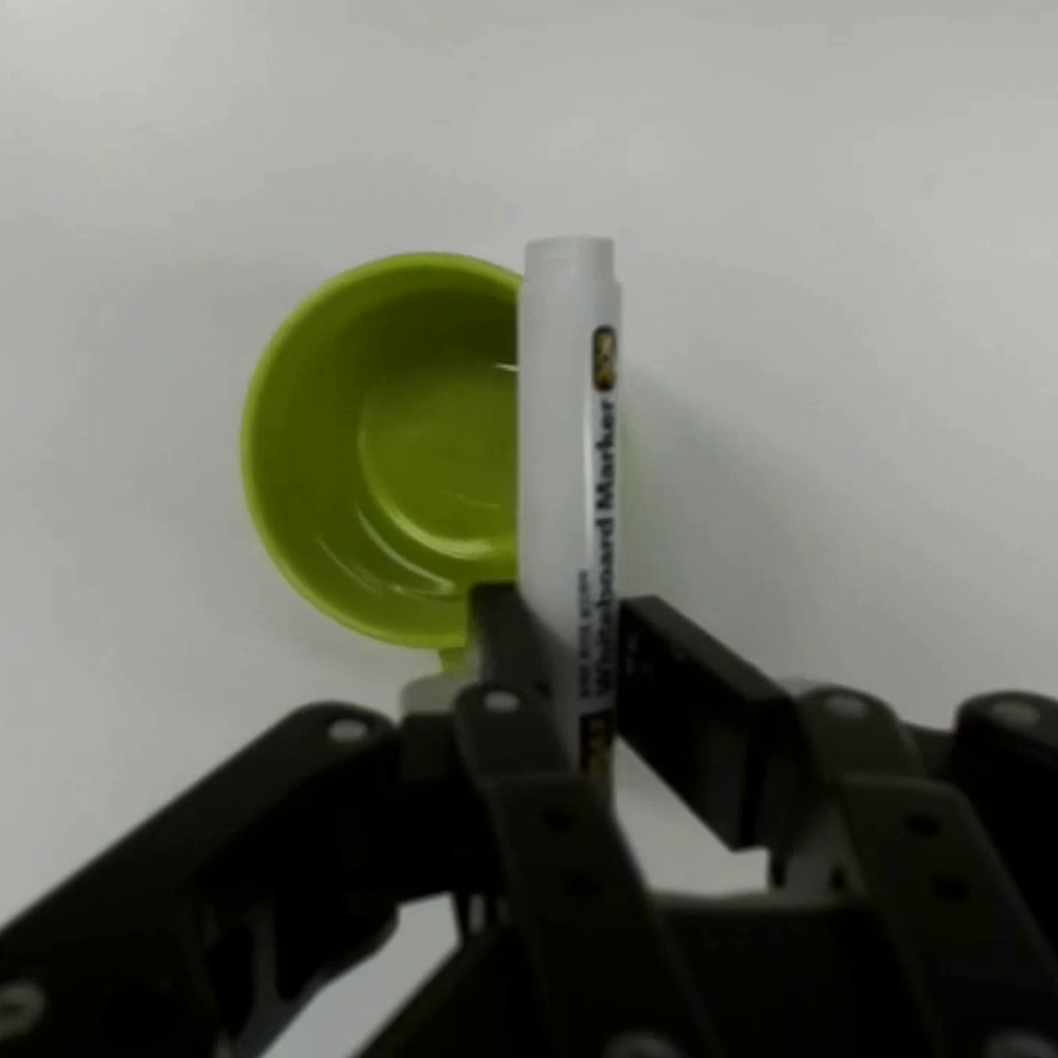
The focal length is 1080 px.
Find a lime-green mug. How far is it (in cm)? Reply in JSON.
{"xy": [378, 460], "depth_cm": 31.6}
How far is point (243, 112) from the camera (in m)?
0.329
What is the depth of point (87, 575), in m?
0.363
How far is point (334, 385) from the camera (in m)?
0.294
